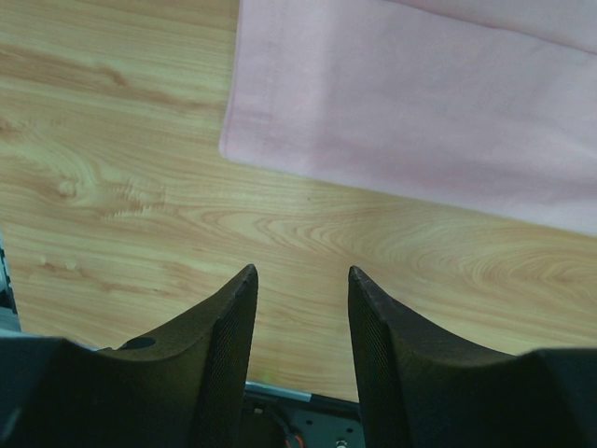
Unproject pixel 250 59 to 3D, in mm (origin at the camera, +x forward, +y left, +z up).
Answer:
(234, 35, 108)

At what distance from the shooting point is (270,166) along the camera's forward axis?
26.2 cm

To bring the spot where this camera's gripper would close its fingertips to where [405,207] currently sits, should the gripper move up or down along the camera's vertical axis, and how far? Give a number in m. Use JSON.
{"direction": "up", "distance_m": 0.034}

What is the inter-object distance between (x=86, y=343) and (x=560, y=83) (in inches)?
17.59

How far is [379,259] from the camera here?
284 mm

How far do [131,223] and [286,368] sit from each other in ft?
0.621

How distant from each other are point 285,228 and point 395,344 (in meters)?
0.211

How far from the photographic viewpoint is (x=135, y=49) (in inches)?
9.40

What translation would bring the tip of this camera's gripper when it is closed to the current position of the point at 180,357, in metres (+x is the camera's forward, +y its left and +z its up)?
(-0.089, 0.020, -0.001)

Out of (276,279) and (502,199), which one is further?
(276,279)

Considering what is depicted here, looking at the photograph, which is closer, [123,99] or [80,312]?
[123,99]

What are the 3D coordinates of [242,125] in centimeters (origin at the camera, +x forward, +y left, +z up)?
(25.2, 4.3, 7.0)

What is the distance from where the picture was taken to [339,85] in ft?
0.770

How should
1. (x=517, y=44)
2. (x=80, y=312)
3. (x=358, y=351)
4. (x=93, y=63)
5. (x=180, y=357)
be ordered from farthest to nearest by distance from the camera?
(x=80, y=312) > (x=93, y=63) > (x=517, y=44) > (x=358, y=351) > (x=180, y=357)

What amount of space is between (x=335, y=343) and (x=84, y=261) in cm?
23.2

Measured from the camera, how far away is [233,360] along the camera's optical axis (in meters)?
0.098

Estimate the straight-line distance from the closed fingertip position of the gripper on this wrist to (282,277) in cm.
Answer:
15.4

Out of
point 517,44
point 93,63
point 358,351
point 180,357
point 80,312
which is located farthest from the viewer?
point 80,312

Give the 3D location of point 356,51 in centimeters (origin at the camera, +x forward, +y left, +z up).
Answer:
(22.5, -3.2, 10.9)

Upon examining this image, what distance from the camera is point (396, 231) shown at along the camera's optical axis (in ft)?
0.893

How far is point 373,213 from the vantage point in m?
0.268

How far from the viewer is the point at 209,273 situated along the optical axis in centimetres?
30.6

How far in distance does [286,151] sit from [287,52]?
63 mm

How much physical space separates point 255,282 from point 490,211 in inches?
7.74

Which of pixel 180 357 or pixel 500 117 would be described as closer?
pixel 180 357

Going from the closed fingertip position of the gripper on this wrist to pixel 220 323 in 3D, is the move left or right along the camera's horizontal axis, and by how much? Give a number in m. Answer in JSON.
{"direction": "left", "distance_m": 0.019}

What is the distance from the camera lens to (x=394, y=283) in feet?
0.954
